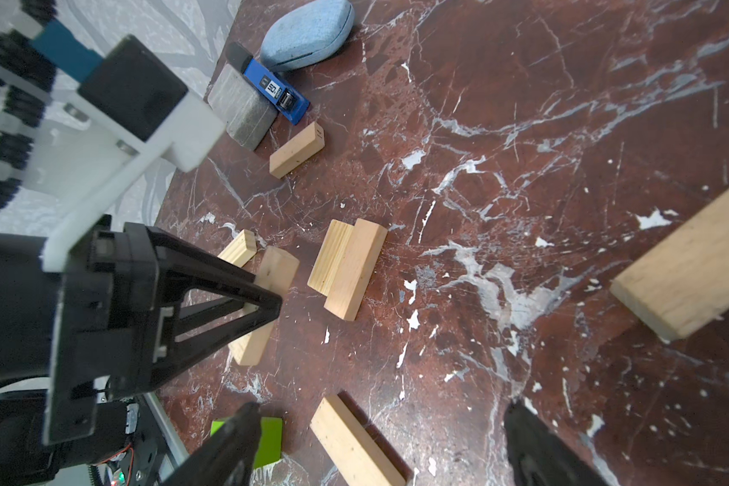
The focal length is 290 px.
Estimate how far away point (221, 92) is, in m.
0.436
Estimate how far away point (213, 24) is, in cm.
64.0
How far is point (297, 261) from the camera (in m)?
0.202
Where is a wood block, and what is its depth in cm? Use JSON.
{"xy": [374, 479], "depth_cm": 17.9}
